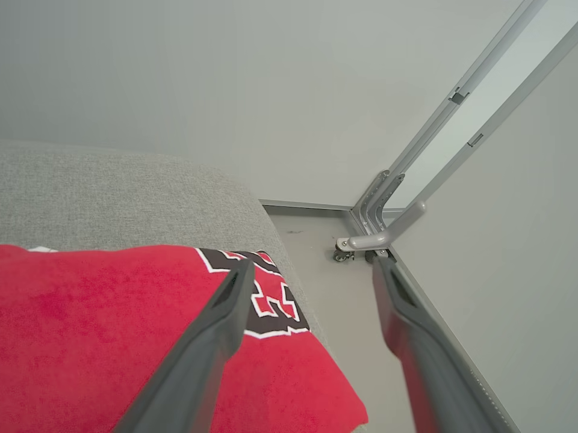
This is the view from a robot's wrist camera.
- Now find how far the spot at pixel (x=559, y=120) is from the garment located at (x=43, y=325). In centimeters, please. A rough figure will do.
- 73 centimeters.
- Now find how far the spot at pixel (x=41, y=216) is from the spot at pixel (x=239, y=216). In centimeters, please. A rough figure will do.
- 15 centimeters.
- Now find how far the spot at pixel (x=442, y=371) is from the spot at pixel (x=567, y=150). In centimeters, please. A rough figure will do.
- 65 centimeters.
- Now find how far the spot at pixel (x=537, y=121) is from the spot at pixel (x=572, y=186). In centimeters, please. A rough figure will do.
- 14 centimeters.
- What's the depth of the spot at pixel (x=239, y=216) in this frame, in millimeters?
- 288 millimeters.
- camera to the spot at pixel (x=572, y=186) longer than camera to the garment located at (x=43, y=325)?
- Yes.
